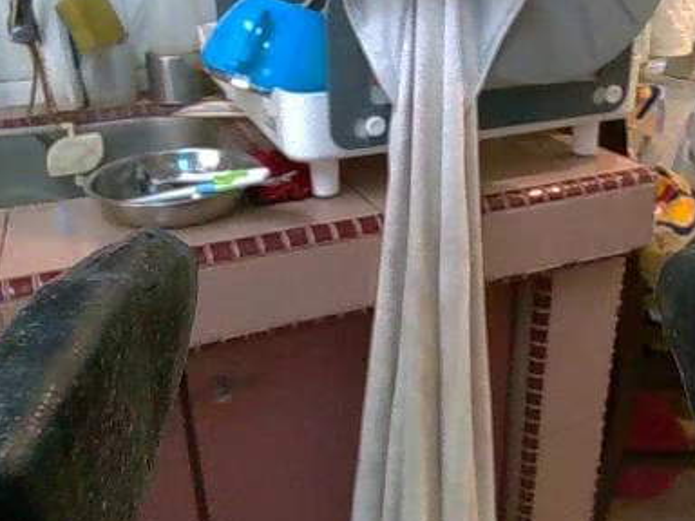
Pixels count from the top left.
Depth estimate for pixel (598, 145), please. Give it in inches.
28.4 in
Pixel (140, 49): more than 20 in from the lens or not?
Yes
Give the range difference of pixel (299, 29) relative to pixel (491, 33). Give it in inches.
4.3 in
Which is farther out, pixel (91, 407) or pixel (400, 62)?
Pixel (400, 62)
